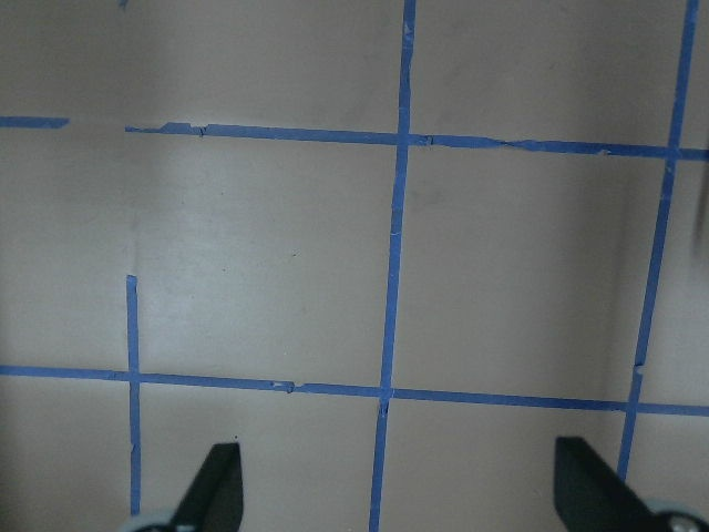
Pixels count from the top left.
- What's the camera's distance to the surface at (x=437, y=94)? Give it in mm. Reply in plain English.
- The surface at (x=437, y=94) has a depth from the camera of 453 mm.
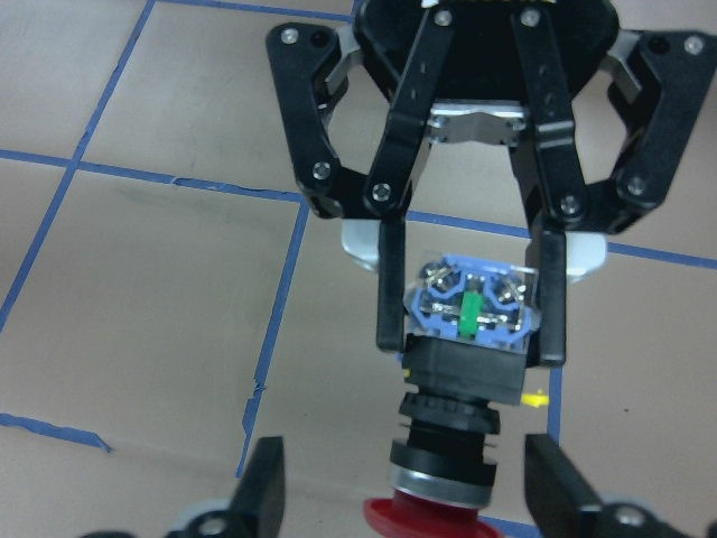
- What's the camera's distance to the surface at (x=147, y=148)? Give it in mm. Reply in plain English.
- The surface at (x=147, y=148) has a depth from the camera of 526 mm.
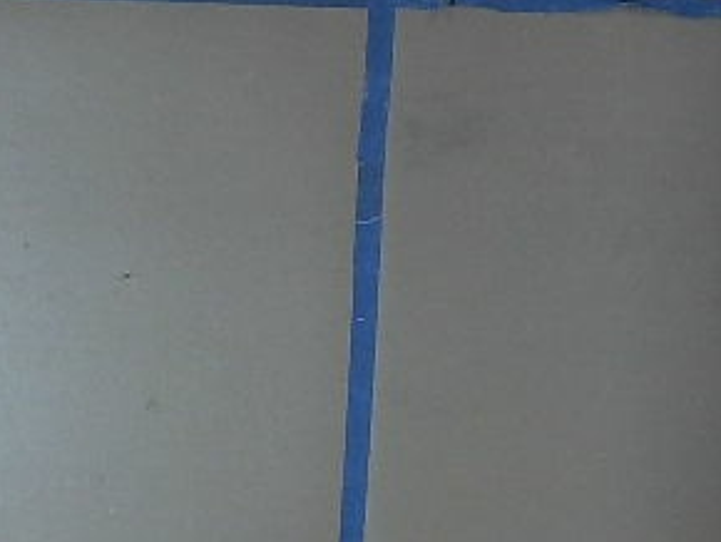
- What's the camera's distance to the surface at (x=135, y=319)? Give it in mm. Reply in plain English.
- The surface at (x=135, y=319) has a depth from the camera of 454 mm.
